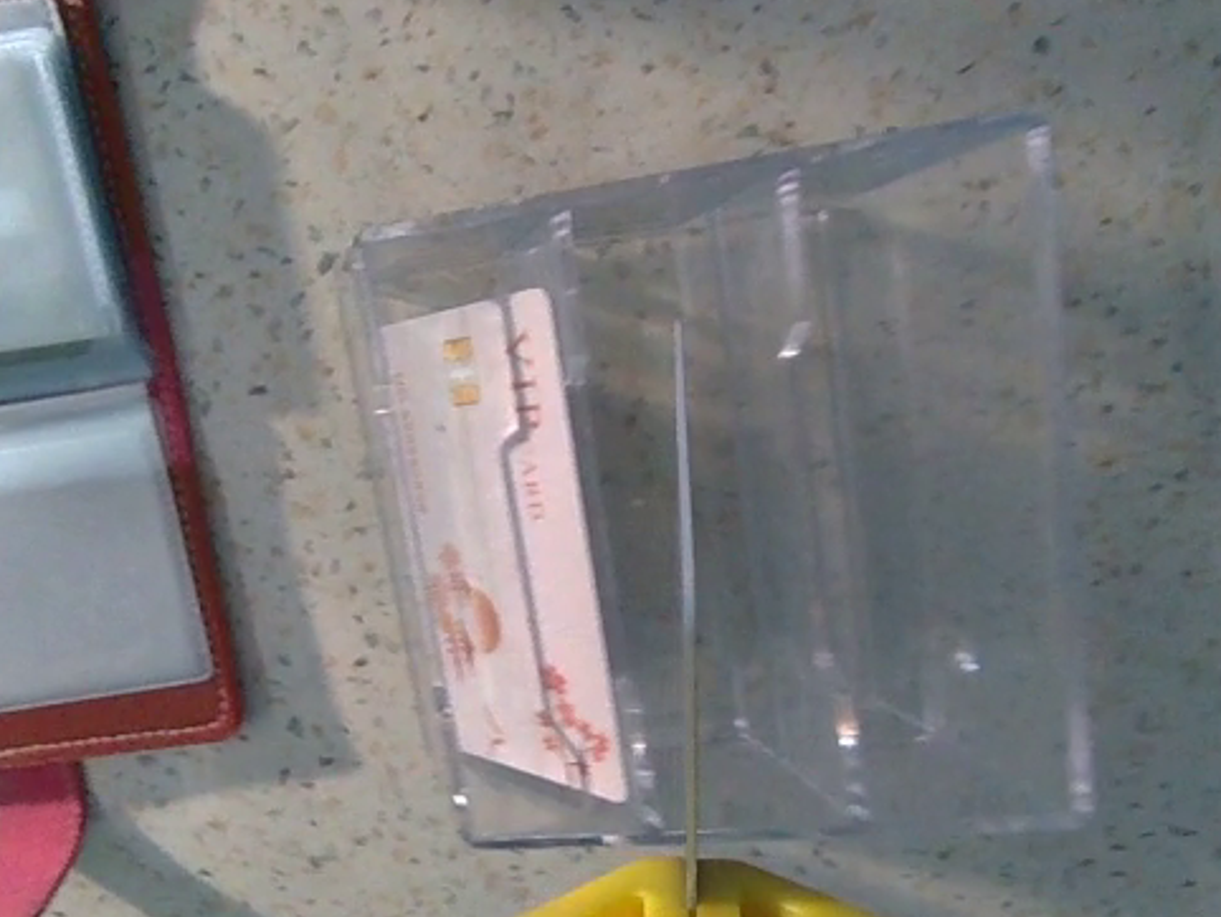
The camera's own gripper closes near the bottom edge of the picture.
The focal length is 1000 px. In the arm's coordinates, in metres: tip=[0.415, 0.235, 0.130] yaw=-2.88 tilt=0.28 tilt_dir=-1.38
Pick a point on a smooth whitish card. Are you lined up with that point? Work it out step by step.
Smooth whitish card: at (530, 561)
Spot straight below the gripper: (679, 609)
Gap right in the picture ≈ -0.026 m
Gap up in the picture ≈ 0.017 m
Picture right, in the arm's axes = (cos(yaw), sin(yaw)) = (cos(-2.88), sin(-2.88)) = (-0.966, -0.259)
Picture up, in the arm's axes = (-sin(yaw), cos(yaw)) = (0.259, -0.966)
Move = gap right × picture right + gap up × picture up = -0.026 × (-0.966, -0.259) + 0.017 × (0.259, -0.966) = (0.030, -0.010) m
Target = tip + move = (0.415, 0.235) + (0.030, -0.010) = (0.445, 0.225) m
Distance to move = √(0.030² + (-0.010)²) = 0.032 m
Lined up (within 0.02 m)? 0.032 ≥ 0.02, so no
